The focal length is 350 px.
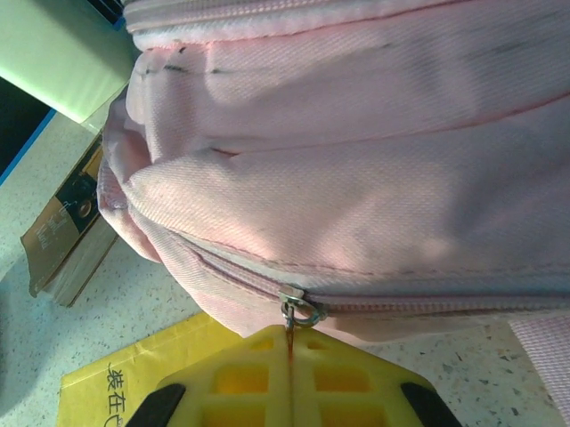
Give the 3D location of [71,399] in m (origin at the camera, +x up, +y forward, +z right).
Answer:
(-0.132, 0.249, -0.155)

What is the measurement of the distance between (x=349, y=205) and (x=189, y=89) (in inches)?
2.22

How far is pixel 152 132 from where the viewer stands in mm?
103

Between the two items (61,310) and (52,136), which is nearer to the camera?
(61,310)

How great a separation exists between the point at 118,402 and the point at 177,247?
0.171 metres

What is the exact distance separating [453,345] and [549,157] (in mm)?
103

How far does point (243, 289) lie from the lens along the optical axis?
4.47 inches

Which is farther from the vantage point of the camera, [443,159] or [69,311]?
[69,311]

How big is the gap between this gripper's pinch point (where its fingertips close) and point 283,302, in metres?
0.015

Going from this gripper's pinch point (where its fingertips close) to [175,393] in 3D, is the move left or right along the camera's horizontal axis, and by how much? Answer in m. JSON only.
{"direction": "left", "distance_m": 0.021}

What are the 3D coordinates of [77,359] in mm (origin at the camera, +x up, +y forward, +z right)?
(-116, 281, -170)

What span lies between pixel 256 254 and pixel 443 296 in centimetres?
5.3

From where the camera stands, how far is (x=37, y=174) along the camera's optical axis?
49.2 cm

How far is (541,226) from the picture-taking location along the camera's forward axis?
85 millimetres

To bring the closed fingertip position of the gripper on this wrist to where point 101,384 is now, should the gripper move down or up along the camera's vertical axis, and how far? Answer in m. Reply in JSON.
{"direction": "down", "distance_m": 0.082}

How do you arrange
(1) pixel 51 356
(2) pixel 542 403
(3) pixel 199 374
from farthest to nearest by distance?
(1) pixel 51 356 > (2) pixel 542 403 > (3) pixel 199 374

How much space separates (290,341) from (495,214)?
6.0 cm

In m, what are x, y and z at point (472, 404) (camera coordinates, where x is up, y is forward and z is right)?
(-0.079, 0.145, 0.078)

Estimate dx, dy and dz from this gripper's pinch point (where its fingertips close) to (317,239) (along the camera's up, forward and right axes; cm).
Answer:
(2.8, 0.3, 0.7)

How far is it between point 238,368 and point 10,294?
432 millimetres

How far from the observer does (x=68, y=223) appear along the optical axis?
344 mm

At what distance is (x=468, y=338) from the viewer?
154mm

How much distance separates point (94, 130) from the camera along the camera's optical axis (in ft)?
1.495

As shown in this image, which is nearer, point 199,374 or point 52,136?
point 199,374

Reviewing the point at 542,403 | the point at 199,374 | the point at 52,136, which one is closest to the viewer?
the point at 199,374

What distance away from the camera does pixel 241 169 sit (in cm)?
9.4

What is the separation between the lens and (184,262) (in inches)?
4.76
